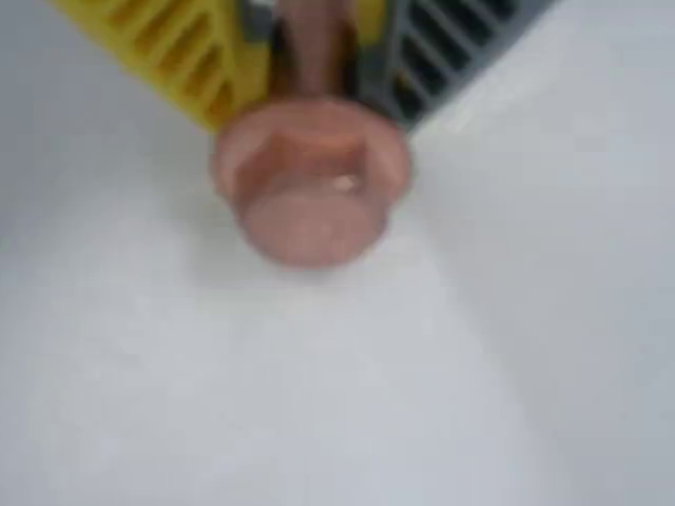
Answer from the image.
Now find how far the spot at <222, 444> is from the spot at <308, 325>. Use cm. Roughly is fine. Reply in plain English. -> In the real scene, the spot at <308, 325> and the spot at <222, 444> are separated by 5cm, point to point.
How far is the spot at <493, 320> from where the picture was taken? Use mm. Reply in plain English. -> In this image, the depth of the spot at <493, 320> is roughly 139mm.
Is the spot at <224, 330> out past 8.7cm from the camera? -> Yes.
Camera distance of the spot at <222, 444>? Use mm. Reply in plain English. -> The depth of the spot at <222, 444> is 149mm.
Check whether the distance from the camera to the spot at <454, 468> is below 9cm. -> No.
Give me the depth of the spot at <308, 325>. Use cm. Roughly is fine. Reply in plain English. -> The spot at <308, 325> appears at a camera distance of 13cm.
